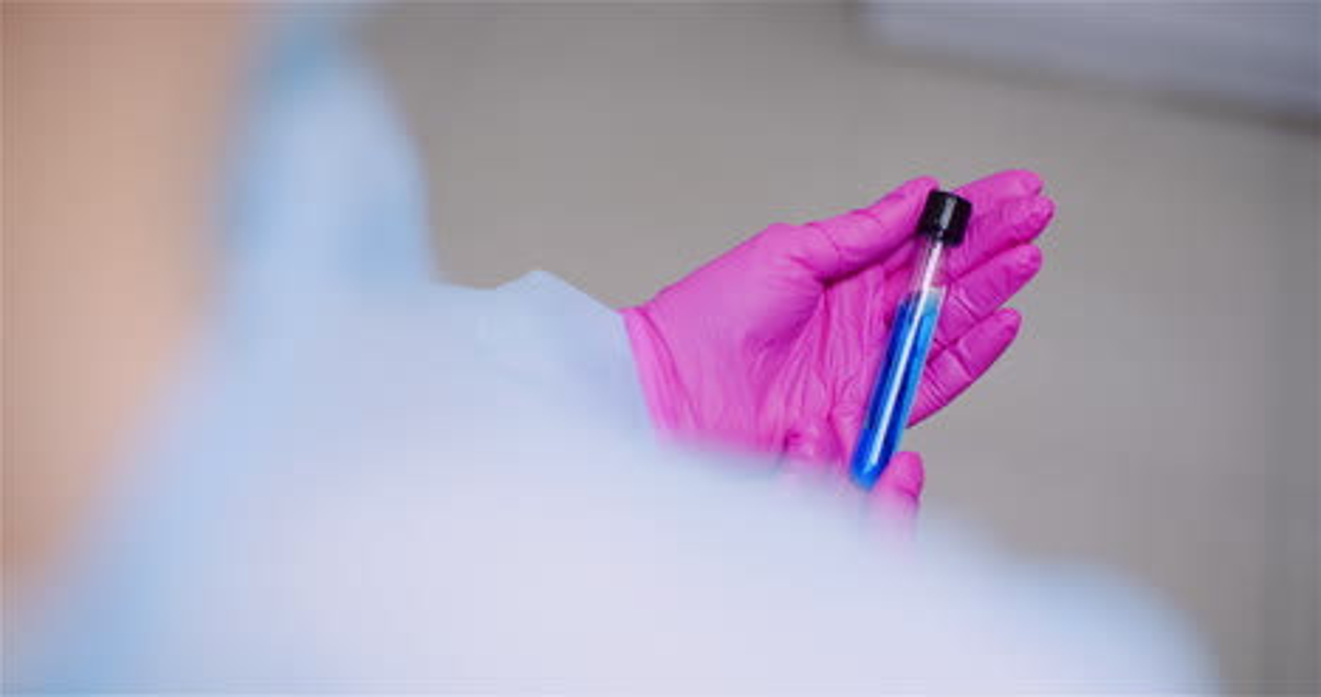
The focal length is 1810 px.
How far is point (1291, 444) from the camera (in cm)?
92.7
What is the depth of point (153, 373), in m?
0.84
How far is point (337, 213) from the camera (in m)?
0.84
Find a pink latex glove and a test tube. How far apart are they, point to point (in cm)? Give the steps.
Pink latex glove: pixel (828, 320), depth ~ 74.6 cm
Test tube: pixel (910, 337), depth ~ 69.9 cm
Gap in the image plane ~ 2.8 cm
Depth gap = 74.6 - 69.9 = 4.7 cm
Straight-line distance = sqrt(gap in the image plane**2 + depth gap**2) = sqrt(2.8**2 + 4.7**2) = 5.5 cm
